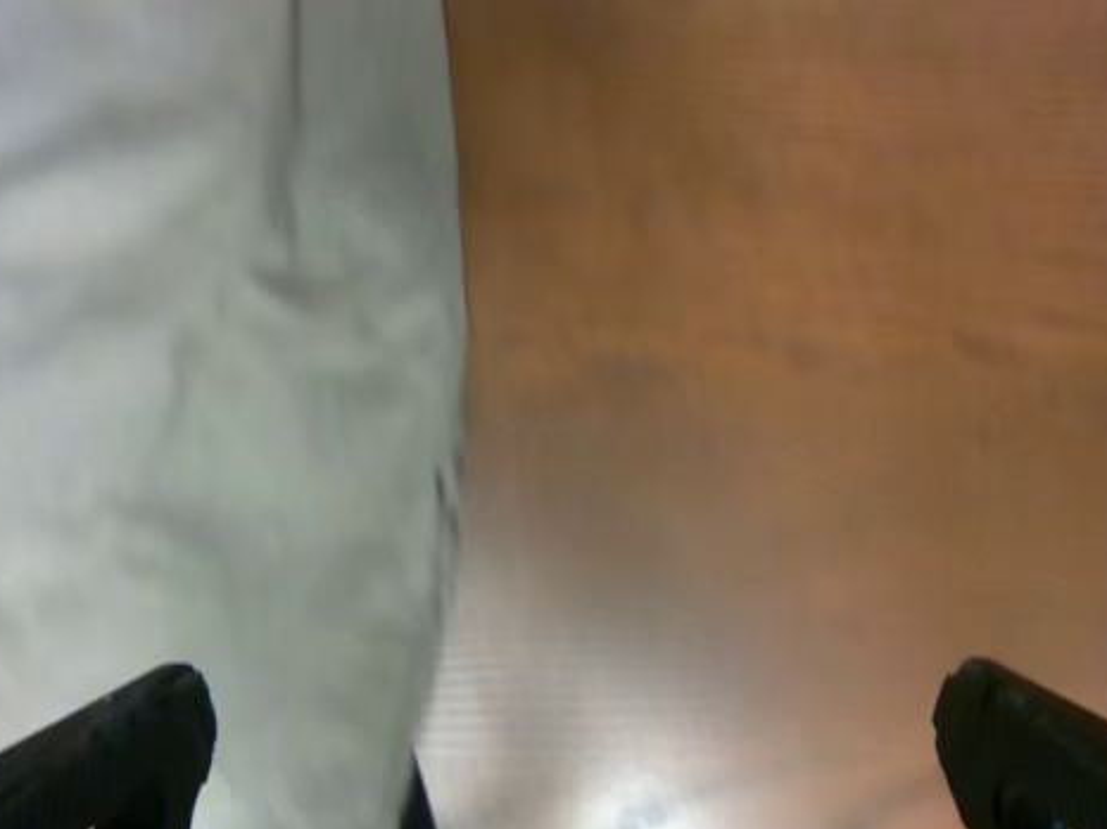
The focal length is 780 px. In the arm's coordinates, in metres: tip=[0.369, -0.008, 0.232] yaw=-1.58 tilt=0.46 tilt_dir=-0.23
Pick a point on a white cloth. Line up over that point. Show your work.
White cloth: pixel (136, 257)
Going straight down, the gripper lands at: (516, 502)
Offset right in the image ~ -0.140 m
Offset up in the image ~ 0.094 m
Image right, in the arm's axes = (cos(yaw), sin(yaw)) = (cos(-1.58), sin(-1.58)) = (-0.009, -1.000)
Image up, in the arm's axes = (-sin(yaw), cos(yaw)) = (1.000, -0.009)
Move = offset right * image right + offset up * image up = -0.140 * (-0.009, -1.000) + 0.094 * (1.000, -0.009) = (0.095, 0.139) m
New position = tip + move = (0.369, -0.008) + (0.095, 0.139) = (0.464, 0.131) m
Length of the move = sqrt(0.095**2 + 0.139**2) = 0.168 m
Lined up already (within 0.02 m)? 0.168 >= 0.02, so no
